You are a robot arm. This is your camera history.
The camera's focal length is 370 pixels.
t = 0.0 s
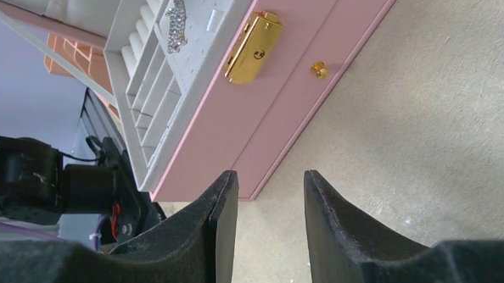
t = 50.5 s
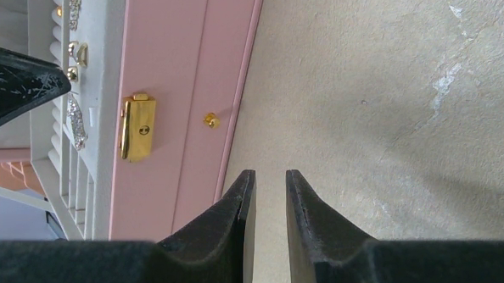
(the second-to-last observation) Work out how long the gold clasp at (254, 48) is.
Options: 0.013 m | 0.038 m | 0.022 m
0.038 m
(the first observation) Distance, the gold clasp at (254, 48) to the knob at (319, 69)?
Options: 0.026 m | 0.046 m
0.046 m
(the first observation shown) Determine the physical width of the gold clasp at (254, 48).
0.016 m.
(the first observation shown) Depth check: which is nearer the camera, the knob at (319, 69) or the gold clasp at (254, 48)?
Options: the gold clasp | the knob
the gold clasp
